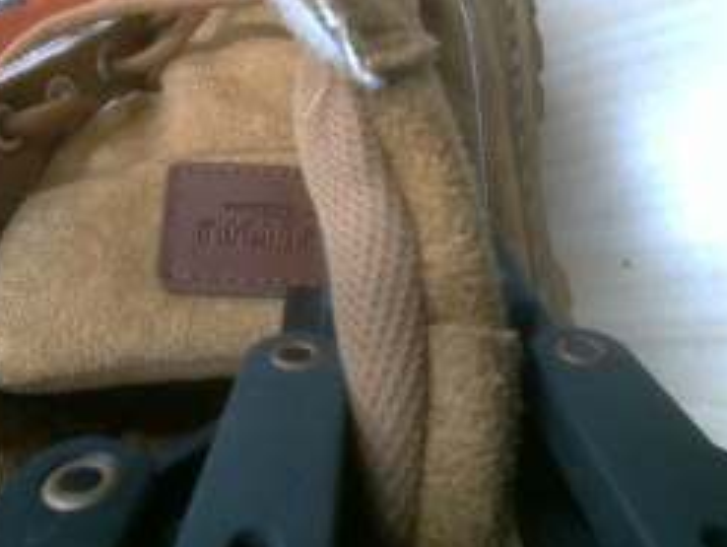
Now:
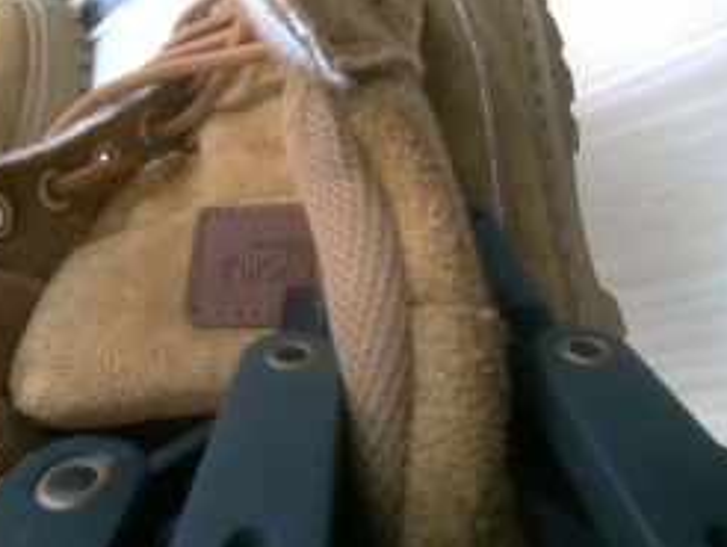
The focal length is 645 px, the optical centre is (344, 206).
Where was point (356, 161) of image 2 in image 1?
moved
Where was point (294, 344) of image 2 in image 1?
on the gripper
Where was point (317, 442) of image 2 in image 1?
on the gripper
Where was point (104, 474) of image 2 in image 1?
on the gripper
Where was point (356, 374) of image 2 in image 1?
moved
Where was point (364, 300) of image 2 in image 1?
moved
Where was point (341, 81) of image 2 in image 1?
moved
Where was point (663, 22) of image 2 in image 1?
out of view
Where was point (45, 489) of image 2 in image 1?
on the gripper
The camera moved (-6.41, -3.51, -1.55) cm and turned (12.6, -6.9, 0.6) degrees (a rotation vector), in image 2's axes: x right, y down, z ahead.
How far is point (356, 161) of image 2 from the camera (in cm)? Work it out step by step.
Match in image 1: it moved, so can't triangulate
Estimated depth: about 7.7 cm
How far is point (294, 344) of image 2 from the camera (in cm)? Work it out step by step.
Match in image 1: it moves with the camera, so can't triangulate
Estimated depth: about 7.6 cm
